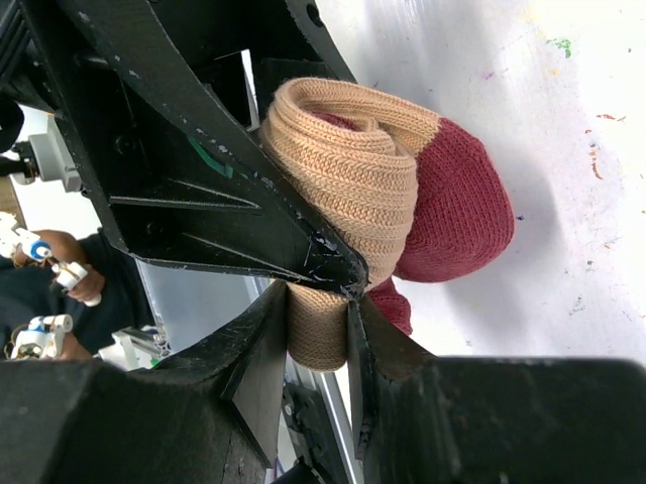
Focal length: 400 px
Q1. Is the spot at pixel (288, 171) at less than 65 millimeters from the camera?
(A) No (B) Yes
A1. A

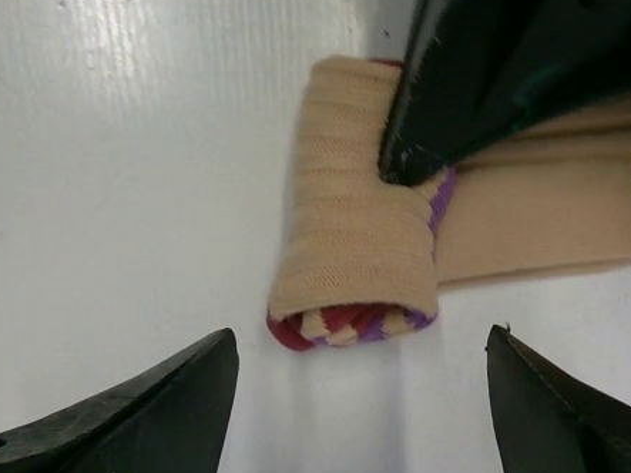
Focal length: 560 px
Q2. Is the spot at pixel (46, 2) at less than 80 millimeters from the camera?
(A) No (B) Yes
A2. A

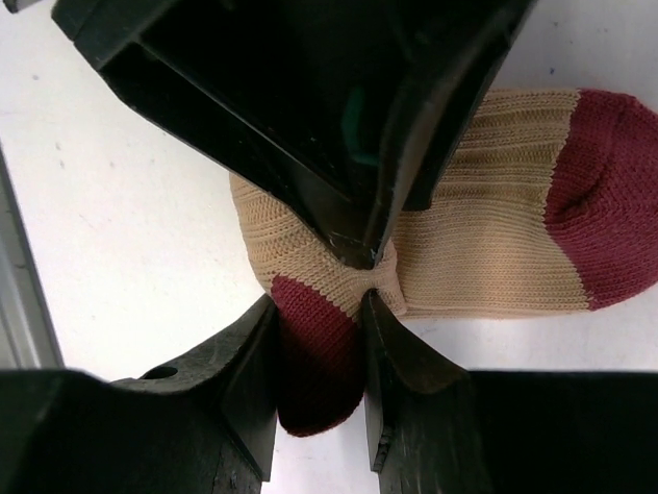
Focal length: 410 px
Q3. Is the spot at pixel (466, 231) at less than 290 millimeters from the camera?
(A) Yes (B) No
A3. A

